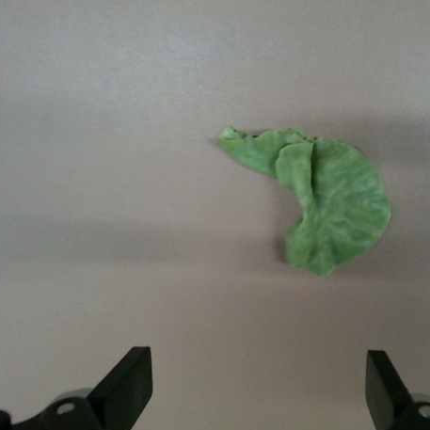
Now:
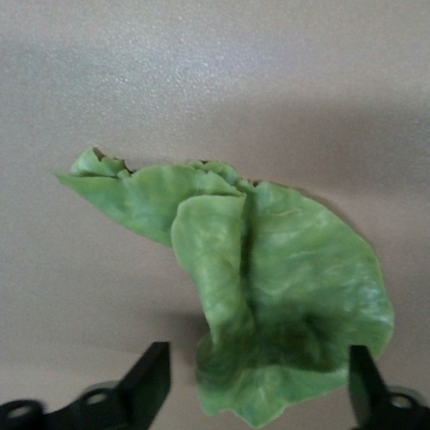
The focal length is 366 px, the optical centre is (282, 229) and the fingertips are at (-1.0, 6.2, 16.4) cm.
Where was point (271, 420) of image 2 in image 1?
[327, 274]
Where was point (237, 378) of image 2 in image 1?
[309, 248]
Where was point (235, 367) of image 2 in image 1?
[309, 239]
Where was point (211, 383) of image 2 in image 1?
[297, 249]
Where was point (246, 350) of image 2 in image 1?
[314, 229]
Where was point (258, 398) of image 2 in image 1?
[320, 261]
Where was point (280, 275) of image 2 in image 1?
[331, 185]
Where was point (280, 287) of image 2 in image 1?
[331, 192]
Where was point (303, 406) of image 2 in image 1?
[343, 269]
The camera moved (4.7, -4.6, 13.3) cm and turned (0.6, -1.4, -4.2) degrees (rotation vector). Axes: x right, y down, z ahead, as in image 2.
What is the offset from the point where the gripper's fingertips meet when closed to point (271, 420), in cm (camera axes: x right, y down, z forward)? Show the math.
Match in image 1: (327, 274)
Lens distortion: small
Corrected for the turn = (327, 274) rotated by (-0.6, 1.4, 4.2) degrees = (333, 282)
Parallax in y = 282 − 420 = -138 px
Pixels from centre = 282 − 229 = 53 px
Depth = (focal length × move down − pixels from centre × move ahead) ÷ parallax = (366 × (-4.6) − 53 × 13.3) ÷ (-138) = (-1683.6 − 704.9) ÷ (-138) = -2388.5 ÷ (-138) = 17.3 cm
Right of the camera = (x − centre x) × depth ÷ focal length = (271 − 282) × 17.3 ÷ 366 = -0.5 cm
Down from the camera = (y − centre y) × depth ÷ focal length = (420 − 229) × 17.3 ÷ 366 = 9.0 cm
Offset = (right, down, depth) − fingertips = (-0.5, 9.0, 17.3) − (-1.0, 6.2, 16.4) = (0.5, 2.8, 0.9) cm
Between the fingers? no
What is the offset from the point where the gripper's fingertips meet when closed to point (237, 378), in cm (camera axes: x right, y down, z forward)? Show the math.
Match in image 1: (309, 248)
Lens distortion: small
Corrected for the turn = (309, 248) rotated by (-0.6, 1.4, 4.2) degrees = (316, 254)
Parallax in y = 254 − 378 = -124 px
Pixels from centre = 254 − 229 = 25 px
Depth = (focal length × move down − pixels from centre × move ahead) ÷ parallax = (366 × (-4.6) − 25 × 13.3) ÷ (-124) = (-1683.6 − 332.5) ÷ (-124) = -2016.1 ÷ (-124) = 16.3 cm
Right of the camera = (x − centre x) × depth ÷ focal length = (237 − 282) × 16.3 ÷ 366 = -2.0 cm
Down from the camera = (y − centre y) × depth ÷ focal length = (378 − 229) × 16.3 ÷ 366 = 6.6 cm
Offset = (right, down, depth) − fingertips = (-2.0, 6.6, 16.3) − (-1.0, 6.2, 16.4) = (-1.0, 0.4, -0.1) cm
Between the fingers? yes
